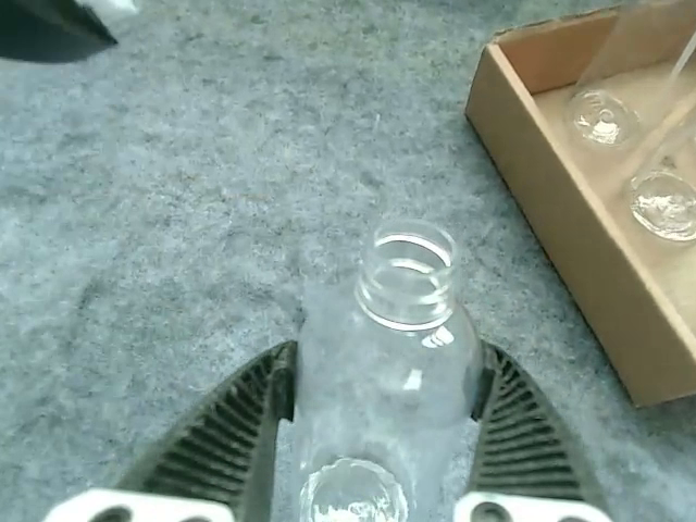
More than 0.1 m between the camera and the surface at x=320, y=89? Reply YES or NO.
YES.

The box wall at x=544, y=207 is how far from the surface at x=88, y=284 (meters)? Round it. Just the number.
0.18

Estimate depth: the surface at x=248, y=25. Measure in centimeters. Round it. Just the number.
26

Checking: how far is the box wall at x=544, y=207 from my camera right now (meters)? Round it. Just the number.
0.20

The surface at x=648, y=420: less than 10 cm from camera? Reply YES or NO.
NO.

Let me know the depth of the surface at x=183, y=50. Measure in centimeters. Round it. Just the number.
25

